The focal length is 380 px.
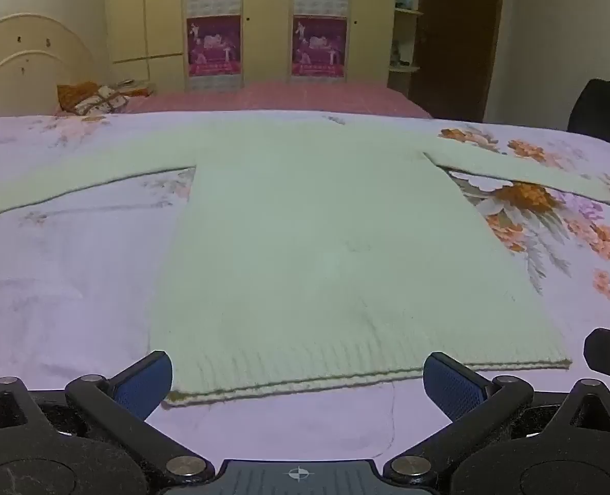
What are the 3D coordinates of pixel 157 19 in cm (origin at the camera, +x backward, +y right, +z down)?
(-230.3, -106.4, -168.2)

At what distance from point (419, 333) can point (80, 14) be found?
2.65m

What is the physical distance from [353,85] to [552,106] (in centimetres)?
178.3

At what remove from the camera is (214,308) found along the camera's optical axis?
323 millimetres

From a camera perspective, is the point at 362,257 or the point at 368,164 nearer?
the point at 362,257

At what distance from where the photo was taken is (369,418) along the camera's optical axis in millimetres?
243

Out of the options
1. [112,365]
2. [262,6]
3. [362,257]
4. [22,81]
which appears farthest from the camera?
[262,6]

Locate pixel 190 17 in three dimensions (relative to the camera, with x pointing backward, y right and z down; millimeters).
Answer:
(-2341, -820, -1681)

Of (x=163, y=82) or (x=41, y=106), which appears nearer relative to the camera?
(x=41, y=106)

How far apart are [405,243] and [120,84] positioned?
9.014 feet

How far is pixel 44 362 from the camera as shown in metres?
0.26

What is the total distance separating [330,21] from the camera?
8.166 ft

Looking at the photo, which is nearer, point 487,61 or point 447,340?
point 447,340

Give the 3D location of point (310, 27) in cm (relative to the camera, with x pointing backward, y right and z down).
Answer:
(-250.8, 4.7, -162.1)

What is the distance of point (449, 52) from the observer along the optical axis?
122.16 inches

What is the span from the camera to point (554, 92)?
8.280 feet

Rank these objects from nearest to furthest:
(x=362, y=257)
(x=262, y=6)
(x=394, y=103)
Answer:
(x=362, y=257) → (x=394, y=103) → (x=262, y=6)

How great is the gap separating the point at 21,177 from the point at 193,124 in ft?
1.12

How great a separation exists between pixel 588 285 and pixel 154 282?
1.602 ft

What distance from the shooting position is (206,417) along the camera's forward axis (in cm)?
23.6

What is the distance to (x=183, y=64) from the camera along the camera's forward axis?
2.54 meters

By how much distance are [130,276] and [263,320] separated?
0.15 meters

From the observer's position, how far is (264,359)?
28.0cm
